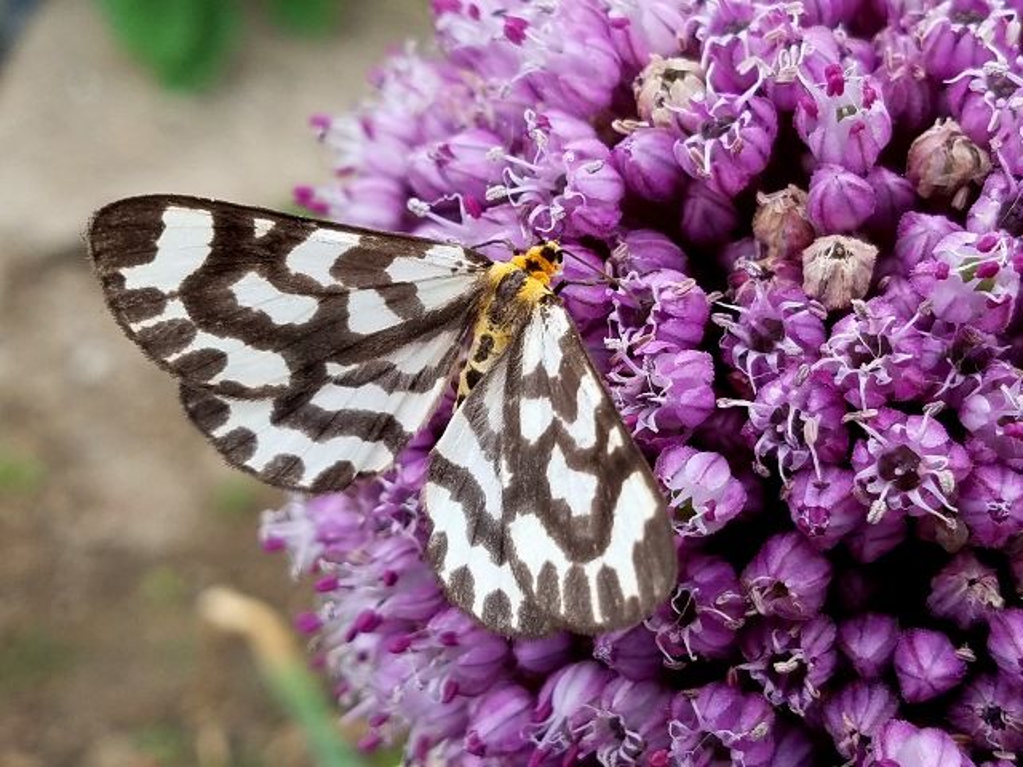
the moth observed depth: 5.2 inches
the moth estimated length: 1.8 inches
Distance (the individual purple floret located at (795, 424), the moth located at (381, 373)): 1.1 inches
